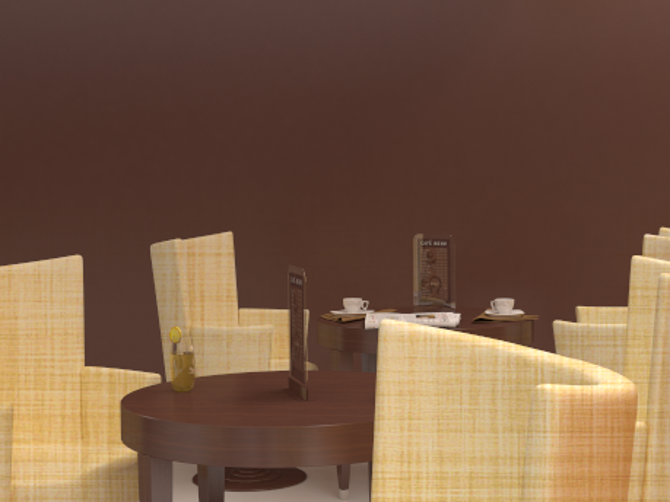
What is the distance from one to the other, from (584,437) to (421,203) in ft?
17.4

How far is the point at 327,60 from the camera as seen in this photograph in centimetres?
673

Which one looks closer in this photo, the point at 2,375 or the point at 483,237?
the point at 2,375

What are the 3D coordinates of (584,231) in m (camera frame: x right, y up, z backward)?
(1.25, 0.10, -6.50)

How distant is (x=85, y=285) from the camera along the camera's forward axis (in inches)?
271

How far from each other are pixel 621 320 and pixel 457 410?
3761mm

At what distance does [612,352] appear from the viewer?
4940mm

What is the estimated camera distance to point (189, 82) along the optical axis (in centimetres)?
681

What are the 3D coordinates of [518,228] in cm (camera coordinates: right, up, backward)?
(94, 12, -658)

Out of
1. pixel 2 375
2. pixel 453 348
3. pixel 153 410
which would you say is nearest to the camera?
pixel 453 348

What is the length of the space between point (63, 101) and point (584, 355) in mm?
3250

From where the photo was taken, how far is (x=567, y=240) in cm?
652

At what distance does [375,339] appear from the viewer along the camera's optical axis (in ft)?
16.0

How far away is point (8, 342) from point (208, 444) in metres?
1.19

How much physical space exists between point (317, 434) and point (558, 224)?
3.79 meters

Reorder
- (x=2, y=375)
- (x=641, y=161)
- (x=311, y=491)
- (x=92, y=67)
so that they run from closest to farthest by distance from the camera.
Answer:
1. (x=2, y=375)
2. (x=311, y=491)
3. (x=641, y=161)
4. (x=92, y=67)

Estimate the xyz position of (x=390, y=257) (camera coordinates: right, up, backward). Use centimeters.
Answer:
(29, -3, -673)

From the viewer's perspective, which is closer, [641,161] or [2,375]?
[2,375]

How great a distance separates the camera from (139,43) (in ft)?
22.4

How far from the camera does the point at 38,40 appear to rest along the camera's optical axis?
268 inches

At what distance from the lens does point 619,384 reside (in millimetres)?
1510

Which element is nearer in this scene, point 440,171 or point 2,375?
point 2,375

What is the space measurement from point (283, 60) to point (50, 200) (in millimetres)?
1443
